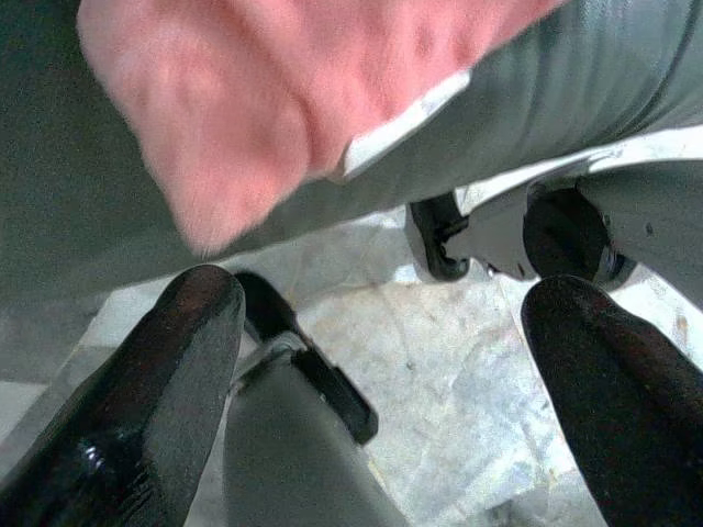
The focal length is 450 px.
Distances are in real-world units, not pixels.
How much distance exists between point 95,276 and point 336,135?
13.7 cm

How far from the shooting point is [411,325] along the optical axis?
0.709 m

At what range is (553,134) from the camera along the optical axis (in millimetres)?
227

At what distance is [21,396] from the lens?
23.90 inches

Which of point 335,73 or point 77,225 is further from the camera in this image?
point 77,225

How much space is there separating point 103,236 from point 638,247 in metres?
0.316

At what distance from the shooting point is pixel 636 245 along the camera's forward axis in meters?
0.303

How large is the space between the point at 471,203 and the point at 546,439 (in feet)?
1.484

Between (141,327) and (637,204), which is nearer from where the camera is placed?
(141,327)

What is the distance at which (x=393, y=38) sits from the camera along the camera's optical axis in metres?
0.101

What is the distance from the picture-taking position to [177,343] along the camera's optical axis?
0.070 meters

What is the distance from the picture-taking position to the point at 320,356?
0.316 m

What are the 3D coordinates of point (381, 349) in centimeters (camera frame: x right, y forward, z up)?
(4.0, 70.4, -13.7)

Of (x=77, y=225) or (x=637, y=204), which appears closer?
(x=77, y=225)

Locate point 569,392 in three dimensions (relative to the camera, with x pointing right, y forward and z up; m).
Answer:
(0.041, 0.085, -0.025)

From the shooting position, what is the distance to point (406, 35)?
10.1 cm

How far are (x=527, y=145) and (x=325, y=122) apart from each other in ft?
0.505

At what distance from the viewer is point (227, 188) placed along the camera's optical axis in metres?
0.104

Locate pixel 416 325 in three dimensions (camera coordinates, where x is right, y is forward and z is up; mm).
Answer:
(96, 712, -100)

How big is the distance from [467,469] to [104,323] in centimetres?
62.5

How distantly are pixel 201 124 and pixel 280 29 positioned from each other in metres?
0.027

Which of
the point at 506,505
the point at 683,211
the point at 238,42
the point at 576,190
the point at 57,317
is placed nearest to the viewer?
the point at 238,42

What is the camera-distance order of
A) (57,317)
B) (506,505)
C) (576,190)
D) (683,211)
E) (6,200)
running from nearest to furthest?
(6,200), (683,211), (576,190), (57,317), (506,505)
